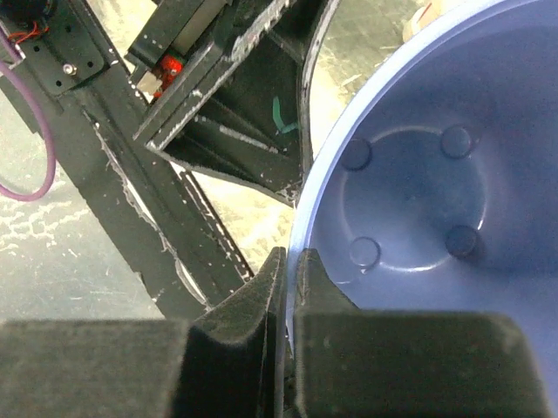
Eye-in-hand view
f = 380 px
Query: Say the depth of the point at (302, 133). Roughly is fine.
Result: I'd estimate 15 cm.
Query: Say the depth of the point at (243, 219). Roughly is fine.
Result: I'd estimate 44 cm.
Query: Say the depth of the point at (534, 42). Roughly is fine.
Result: I'd estimate 15 cm.
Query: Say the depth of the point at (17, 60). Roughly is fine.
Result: I'd estimate 42 cm.
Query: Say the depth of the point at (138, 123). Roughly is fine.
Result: I'd estimate 43 cm.
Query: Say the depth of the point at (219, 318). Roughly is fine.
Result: I'd estimate 8 cm.
